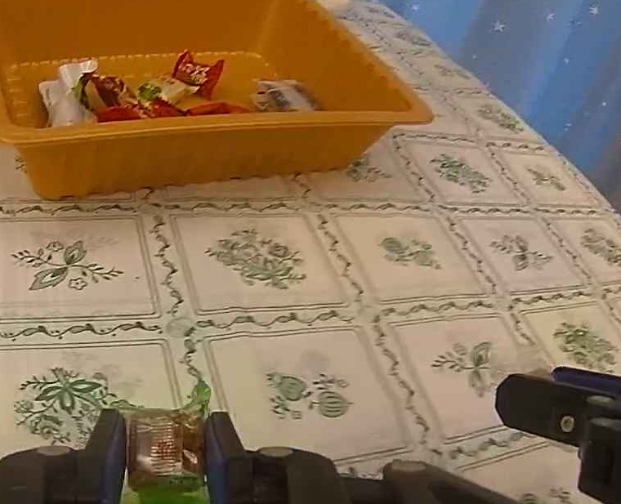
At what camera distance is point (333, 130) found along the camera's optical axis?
1.201 ft

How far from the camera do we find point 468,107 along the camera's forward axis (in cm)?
57.5

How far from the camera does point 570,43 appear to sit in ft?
3.217

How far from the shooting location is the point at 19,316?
0.255 meters

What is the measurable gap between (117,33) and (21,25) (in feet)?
0.250

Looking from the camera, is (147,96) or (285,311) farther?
(147,96)

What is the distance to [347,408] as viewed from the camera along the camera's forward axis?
27.5 cm

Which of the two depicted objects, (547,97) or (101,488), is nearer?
(101,488)

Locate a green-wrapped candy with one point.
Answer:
(163, 455)

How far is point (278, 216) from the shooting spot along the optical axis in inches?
14.36

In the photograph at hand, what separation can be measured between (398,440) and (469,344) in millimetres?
86

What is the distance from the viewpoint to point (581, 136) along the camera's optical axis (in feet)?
3.773

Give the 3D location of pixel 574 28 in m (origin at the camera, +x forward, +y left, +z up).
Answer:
(0.951, -0.481, 0.382)

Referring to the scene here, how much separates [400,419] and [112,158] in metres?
0.197

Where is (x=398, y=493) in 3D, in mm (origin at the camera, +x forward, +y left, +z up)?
(89, -15, -37)

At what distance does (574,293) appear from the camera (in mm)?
402

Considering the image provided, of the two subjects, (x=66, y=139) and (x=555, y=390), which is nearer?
(x=555, y=390)

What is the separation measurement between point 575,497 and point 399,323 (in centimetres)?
13.5

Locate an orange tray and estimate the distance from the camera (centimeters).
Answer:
[207, 161], 34.5 centimeters
